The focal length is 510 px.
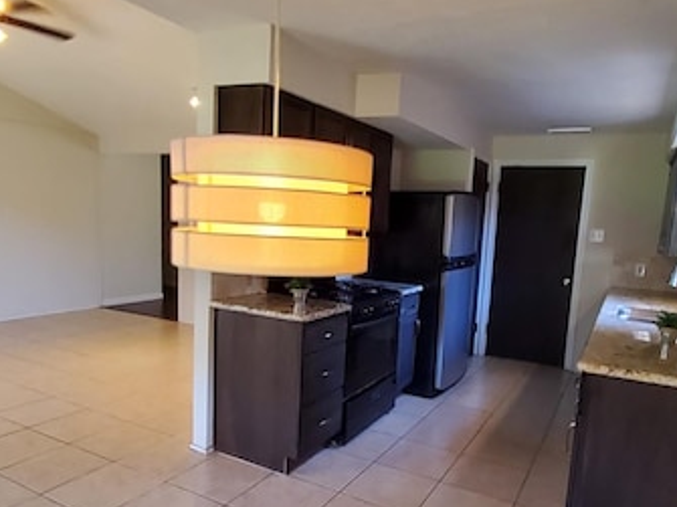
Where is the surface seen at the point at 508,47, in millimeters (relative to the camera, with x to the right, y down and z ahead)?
(923, -1111, 2813)

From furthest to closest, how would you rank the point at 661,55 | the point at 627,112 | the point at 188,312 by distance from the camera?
1. the point at 188,312
2. the point at 627,112
3. the point at 661,55

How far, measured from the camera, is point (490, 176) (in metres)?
5.45

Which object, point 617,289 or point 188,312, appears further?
point 188,312

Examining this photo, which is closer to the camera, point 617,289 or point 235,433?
point 235,433

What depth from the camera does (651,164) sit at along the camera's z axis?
15.8 feet

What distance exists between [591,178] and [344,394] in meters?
3.49

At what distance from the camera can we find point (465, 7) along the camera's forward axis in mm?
2340

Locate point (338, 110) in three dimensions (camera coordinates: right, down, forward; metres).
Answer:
(0.00, -0.92, 3.36)

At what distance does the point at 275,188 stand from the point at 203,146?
0.65 ft

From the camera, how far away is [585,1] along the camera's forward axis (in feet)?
7.21

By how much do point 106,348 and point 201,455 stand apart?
8.89 feet

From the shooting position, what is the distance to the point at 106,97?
18.4 feet

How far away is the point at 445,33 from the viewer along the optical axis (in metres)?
2.68

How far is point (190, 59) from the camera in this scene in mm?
4358

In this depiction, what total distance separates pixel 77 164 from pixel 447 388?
17.9 ft

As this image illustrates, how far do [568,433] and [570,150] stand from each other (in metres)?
2.90

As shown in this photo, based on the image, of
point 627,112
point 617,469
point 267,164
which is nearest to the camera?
point 267,164

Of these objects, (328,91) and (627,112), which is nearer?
(328,91)

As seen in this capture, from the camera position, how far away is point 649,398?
1.89 meters

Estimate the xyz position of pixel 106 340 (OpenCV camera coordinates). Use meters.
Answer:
(-2.50, 0.95, 5.48)

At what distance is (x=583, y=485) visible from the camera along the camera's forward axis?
6.68ft

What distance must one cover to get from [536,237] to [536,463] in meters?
2.82
